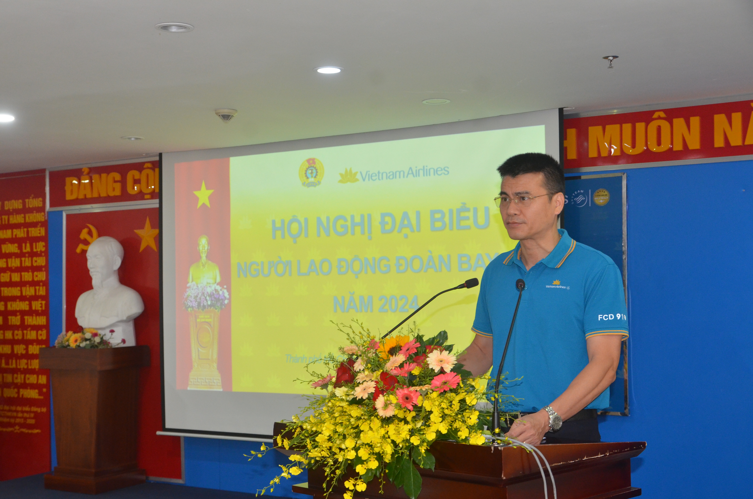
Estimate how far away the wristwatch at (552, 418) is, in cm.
269.0
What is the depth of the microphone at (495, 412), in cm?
253.5
